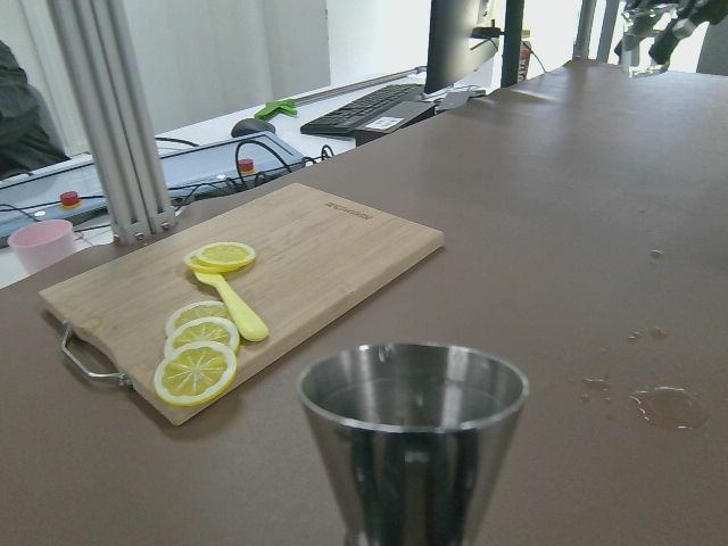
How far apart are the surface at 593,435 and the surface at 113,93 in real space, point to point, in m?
Roughly 0.530 meters.
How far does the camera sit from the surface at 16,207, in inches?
Roughly 35.6 inches.
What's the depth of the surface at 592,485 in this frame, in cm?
Roughly 32.1 centimeters.
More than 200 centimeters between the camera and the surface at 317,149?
No.
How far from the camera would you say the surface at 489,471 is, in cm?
Roughly 10.8 centimeters.
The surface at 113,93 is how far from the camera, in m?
Roughly 0.532 meters.
